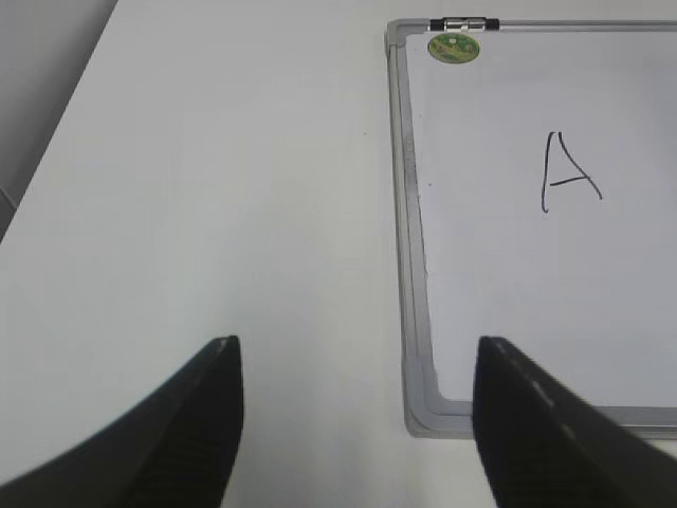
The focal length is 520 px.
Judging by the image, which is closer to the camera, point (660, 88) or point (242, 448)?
point (242, 448)

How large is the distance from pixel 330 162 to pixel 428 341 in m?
0.192

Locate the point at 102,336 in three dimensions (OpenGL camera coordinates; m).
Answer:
(-0.169, -0.071, -0.375)

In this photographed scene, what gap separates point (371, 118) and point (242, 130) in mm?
126

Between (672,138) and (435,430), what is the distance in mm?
358

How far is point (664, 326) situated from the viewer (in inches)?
14.63

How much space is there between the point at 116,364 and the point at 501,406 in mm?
325

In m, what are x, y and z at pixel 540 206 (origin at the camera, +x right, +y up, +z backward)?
(0.168, 0.025, -0.437)

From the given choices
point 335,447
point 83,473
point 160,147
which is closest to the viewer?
point 83,473

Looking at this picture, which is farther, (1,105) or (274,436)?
(1,105)

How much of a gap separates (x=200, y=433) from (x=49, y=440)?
11.91 inches

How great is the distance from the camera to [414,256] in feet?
1.343

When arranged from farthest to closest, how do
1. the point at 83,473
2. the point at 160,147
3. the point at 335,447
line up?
1. the point at 160,147
2. the point at 335,447
3. the point at 83,473

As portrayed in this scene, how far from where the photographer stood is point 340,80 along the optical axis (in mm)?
543

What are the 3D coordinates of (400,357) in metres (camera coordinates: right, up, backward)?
(0.043, -0.084, -0.363)

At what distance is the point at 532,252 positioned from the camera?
0.410 metres

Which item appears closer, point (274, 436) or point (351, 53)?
point (274, 436)

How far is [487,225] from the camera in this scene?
427mm

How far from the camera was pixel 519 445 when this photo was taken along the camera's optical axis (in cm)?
9.3

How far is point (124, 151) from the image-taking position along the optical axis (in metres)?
0.486

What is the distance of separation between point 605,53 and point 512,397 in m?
0.572

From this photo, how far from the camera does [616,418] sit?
33.4cm

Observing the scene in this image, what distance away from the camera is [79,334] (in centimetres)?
37.6
